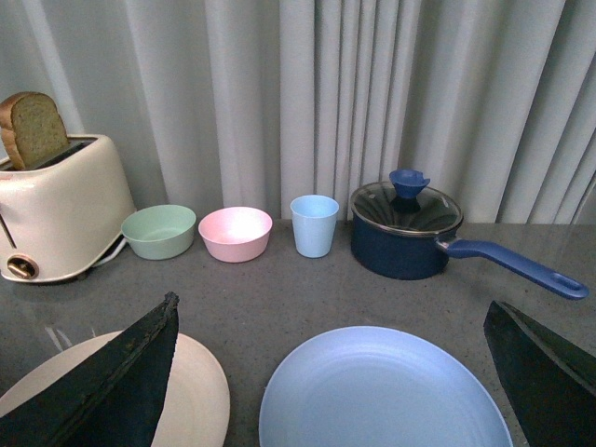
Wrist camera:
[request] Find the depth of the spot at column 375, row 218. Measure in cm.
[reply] 54.2 centimetres.
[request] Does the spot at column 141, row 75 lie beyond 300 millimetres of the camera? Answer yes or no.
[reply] Yes.
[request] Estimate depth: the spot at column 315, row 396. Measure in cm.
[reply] 37.9 centimetres.
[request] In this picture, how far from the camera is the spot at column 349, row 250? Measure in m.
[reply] 0.628 metres.
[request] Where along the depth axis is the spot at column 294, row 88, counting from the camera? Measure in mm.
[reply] 579 millimetres.
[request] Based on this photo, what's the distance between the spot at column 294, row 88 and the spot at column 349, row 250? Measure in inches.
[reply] 10.8 inches.
